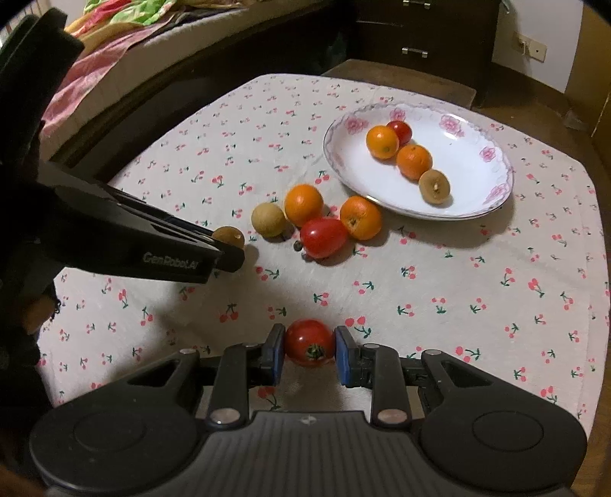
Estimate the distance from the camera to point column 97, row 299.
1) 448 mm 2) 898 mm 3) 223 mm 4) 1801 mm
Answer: 3
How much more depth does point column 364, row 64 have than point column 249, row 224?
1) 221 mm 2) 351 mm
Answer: 1
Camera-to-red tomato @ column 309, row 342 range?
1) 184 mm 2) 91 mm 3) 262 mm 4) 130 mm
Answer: 4
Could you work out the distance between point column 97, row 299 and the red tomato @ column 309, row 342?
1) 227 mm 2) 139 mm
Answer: 1
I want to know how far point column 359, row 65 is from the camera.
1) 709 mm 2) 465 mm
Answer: 2
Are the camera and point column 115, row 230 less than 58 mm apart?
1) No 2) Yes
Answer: 1
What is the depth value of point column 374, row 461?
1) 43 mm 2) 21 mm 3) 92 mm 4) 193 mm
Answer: 1
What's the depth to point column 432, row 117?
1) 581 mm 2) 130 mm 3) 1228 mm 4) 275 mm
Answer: 4
